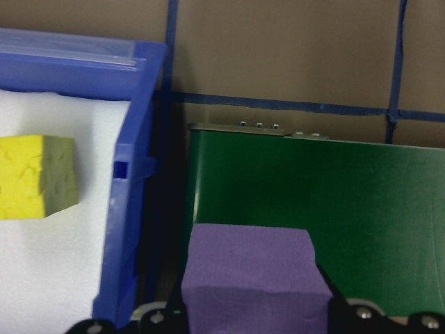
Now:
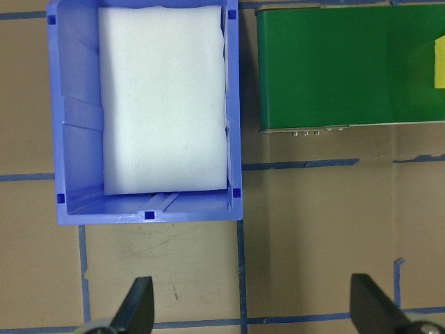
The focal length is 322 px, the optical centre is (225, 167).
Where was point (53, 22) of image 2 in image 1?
out of view
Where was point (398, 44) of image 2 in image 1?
[382, 198]
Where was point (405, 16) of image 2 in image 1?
[396, 161]
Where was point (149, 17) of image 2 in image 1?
[37, 107]
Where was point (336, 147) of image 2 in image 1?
hidden
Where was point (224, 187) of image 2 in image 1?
out of view
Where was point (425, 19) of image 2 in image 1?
[424, 169]
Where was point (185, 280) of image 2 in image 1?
out of view
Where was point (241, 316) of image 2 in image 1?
out of view
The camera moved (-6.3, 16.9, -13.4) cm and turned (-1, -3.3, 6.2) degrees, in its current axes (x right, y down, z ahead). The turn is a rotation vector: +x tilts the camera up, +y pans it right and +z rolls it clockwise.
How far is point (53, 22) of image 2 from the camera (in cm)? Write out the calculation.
In image 1: out of view, so can't triangulate
Estimated depth ≈ 37.5 cm
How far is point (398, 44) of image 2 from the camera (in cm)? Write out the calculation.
In image 1: (382, 198)
Lens distortion: small
Corrected for the turn = (382, 198) rotated by (1, 3.3, -6.2) degrees = (408, 175)
Disparity in y = 175 − 44 = 131 px
Pixels from centre = 175 − 167 = 8 px
Depth = (focal length × move down − pixels from centre × move ahead) / disparity = (322 × 16.9 − 8 × (-13.4)) / 131 = (5441.8 − (-107.2)) / 131 = 5549 / 131 = 42.4 cm
